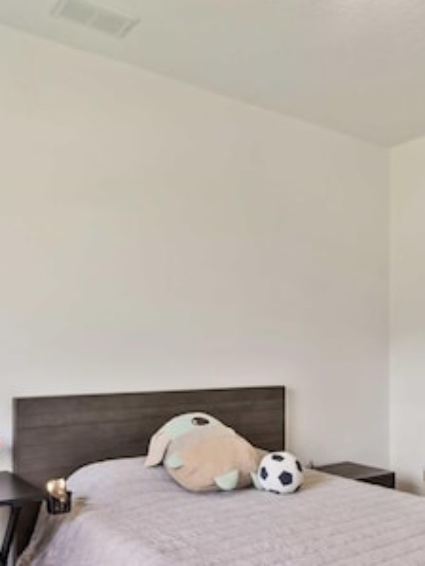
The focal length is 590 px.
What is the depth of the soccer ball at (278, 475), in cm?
281.8
